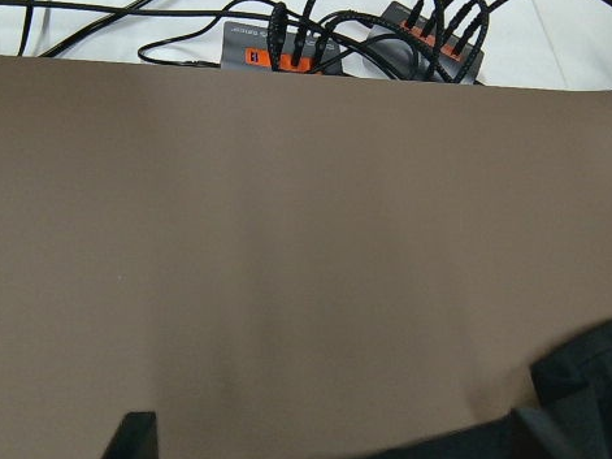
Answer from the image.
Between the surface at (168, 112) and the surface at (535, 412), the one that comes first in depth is the surface at (535, 412).
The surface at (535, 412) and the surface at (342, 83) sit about 0.297 m from each other.
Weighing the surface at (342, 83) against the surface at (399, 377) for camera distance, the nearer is the surface at (399, 377).
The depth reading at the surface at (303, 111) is 0.381 m.
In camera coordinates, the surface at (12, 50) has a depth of 0.411 m.
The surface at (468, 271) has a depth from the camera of 0.364 m.
